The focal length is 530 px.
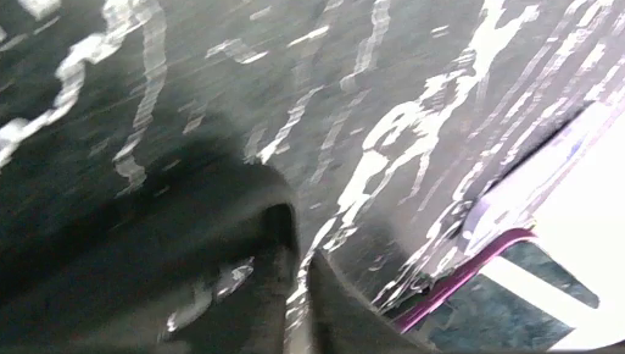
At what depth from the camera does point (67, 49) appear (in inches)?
3.16

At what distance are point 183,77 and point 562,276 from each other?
0.20 m

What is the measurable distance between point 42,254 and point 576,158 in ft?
2.00

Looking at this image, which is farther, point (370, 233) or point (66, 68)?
point (370, 233)

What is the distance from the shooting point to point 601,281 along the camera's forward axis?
683mm

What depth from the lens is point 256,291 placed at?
0.337 ft

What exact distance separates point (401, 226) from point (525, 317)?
0.08m

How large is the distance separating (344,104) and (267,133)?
0.092 ft

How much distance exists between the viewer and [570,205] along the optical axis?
0.69 m

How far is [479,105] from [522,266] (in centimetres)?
7.3

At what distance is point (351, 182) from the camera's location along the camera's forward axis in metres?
0.19

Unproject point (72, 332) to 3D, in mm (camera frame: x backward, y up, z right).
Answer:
(-105, -31, -49)

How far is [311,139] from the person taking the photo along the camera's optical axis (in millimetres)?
151

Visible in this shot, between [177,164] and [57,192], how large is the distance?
0.03 meters

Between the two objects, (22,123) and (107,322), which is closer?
(22,123)

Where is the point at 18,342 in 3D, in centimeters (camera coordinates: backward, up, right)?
(-10.0, -3.2, -5.7)

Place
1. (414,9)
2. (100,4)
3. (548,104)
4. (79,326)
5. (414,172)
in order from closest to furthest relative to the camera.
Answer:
(100,4) < (79,326) < (414,9) < (414,172) < (548,104)

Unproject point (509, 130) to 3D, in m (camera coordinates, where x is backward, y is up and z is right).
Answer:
(-0.297, 0.026, 0.110)

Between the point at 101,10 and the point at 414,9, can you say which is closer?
the point at 101,10

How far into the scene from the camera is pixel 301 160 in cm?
15.5

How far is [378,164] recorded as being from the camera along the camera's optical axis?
199 mm

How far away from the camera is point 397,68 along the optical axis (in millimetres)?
157

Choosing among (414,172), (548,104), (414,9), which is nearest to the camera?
(414,9)
